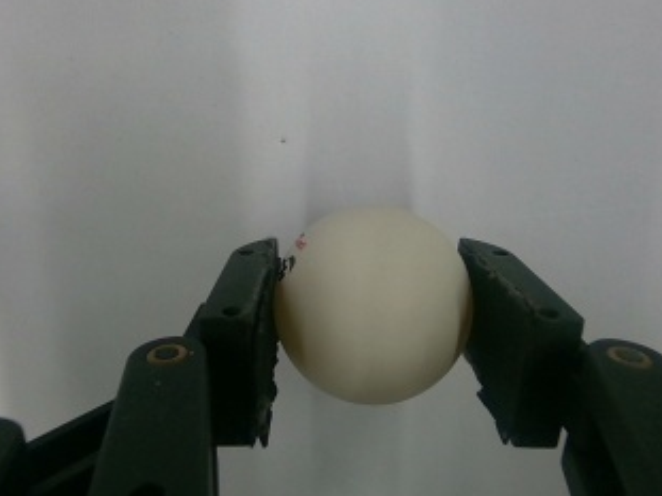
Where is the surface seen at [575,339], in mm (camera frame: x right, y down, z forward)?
(36, 14, 68)

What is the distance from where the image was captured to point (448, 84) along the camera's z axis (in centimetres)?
12.4

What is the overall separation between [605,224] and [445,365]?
88 millimetres

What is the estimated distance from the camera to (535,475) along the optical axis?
0.155 metres

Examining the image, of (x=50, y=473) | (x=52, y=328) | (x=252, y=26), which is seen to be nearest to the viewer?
(x=50, y=473)

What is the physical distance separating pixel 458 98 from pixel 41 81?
4.43 inches

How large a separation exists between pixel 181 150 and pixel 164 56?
0.080 ft

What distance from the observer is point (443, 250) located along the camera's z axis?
82 millimetres

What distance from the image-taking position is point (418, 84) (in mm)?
124

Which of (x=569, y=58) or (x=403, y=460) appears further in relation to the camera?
(x=403, y=460)

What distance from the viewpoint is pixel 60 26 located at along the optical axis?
0.119 metres

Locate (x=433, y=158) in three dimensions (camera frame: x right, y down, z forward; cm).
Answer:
(2.8, -2.5, 12.9)

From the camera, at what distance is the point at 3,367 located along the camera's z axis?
14.3 cm

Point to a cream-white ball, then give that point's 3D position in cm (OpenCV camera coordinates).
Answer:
[371, 305], at (0.6, 0.9, 7.3)

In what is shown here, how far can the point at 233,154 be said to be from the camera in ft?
0.418

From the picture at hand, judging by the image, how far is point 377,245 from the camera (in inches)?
3.05
